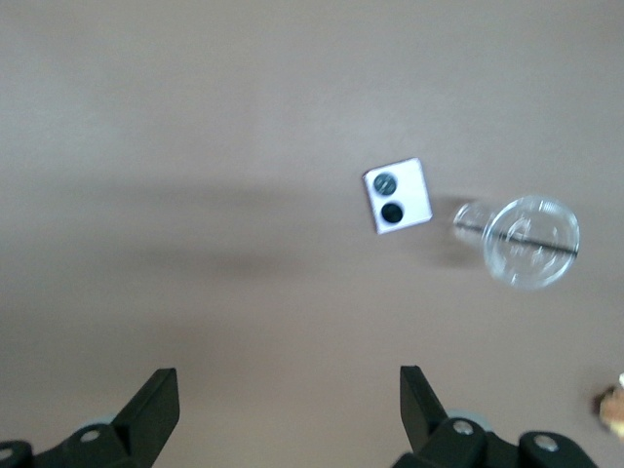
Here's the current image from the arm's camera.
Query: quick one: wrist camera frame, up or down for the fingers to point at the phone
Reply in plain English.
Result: Camera frame says up.
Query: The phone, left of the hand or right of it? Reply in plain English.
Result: The answer is right.
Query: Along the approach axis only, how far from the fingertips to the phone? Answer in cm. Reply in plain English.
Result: 35.9 cm.
